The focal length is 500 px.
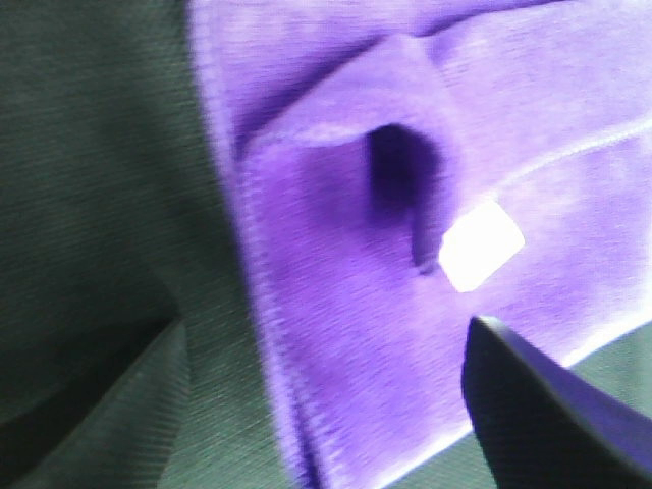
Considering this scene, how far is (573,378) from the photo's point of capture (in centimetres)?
9.1

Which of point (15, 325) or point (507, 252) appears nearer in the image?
point (15, 325)

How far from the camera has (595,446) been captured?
6.9 centimetres

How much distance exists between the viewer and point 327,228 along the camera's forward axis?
128 mm

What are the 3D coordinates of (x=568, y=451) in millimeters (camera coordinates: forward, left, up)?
(76, -36, -34)

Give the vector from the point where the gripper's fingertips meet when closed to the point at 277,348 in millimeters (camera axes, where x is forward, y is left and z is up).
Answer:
(5, 12, 0)

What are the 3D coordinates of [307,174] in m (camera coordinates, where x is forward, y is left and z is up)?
(0.122, 0.004, 0.012)

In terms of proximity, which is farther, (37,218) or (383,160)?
(383,160)

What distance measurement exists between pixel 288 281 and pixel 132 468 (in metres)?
0.051

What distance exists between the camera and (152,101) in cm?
10.7

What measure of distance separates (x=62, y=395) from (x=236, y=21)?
0.265 feet

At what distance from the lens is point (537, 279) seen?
17.2 centimetres

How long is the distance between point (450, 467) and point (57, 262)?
0.143 m

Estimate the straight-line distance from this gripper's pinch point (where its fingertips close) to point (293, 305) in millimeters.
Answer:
14

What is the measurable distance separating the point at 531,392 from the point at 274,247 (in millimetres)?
63

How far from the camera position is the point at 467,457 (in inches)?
6.97

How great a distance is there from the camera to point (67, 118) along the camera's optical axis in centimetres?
10.0

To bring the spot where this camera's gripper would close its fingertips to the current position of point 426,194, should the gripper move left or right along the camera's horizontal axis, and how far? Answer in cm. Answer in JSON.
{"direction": "right", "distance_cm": 2.7}

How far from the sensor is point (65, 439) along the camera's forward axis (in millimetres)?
70

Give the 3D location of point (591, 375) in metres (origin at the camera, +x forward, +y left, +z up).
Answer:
(0.202, -0.106, -0.061)

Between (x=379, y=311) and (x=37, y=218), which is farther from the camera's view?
(x=379, y=311)

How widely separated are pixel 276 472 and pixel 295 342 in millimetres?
39

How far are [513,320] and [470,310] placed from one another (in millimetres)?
20

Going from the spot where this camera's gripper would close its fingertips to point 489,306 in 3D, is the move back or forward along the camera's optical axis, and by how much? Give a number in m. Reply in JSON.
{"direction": "forward", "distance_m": 0.041}

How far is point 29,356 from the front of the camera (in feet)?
0.334
